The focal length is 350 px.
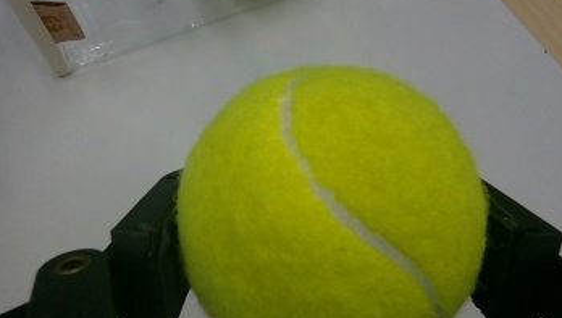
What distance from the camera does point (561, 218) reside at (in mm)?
232

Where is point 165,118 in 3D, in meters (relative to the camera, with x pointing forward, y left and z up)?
(0.242, 0.079, 0.027)

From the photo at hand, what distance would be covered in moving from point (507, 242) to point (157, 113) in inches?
8.77

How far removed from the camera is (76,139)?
233 mm

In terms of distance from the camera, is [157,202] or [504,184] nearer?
[157,202]

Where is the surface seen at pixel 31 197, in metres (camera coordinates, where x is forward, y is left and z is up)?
(0.217, 0.153, -0.024)

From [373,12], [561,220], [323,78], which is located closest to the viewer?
[323,78]

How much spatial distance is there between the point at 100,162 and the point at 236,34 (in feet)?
0.442

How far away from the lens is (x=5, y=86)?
24.4 cm

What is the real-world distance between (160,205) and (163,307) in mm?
21

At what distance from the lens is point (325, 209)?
0.052m

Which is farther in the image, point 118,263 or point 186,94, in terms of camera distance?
point 186,94

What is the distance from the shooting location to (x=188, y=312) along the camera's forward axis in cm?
19.8

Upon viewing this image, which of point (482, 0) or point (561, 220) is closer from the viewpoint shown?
point (561, 220)

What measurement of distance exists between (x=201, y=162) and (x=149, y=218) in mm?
18

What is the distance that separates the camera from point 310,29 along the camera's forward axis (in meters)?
0.278

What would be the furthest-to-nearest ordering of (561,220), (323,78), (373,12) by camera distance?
(373,12) > (561,220) > (323,78)

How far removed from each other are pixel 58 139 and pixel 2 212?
2.12 inches

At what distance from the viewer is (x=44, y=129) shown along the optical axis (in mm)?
234

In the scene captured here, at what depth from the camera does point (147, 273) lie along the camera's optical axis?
6.8 cm

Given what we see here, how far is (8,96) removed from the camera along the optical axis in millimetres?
242

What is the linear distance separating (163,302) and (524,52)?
32.8 cm

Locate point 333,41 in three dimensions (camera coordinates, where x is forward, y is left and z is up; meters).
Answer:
(0.275, -0.041, 0.092)
